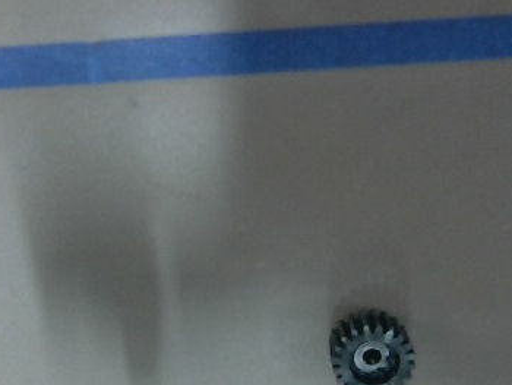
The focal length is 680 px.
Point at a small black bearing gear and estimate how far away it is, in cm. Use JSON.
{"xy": [369, 344], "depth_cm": 17.9}
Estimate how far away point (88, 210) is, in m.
0.175
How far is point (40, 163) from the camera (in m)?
0.171
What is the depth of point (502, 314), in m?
0.181
